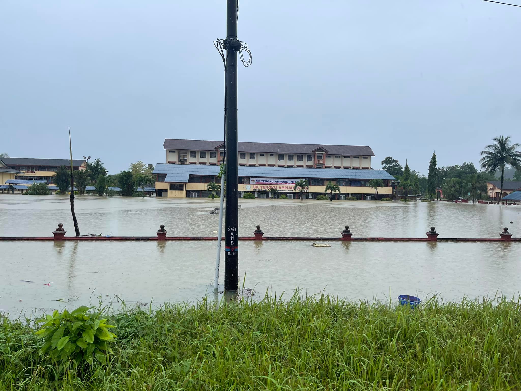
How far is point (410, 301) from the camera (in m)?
4.453
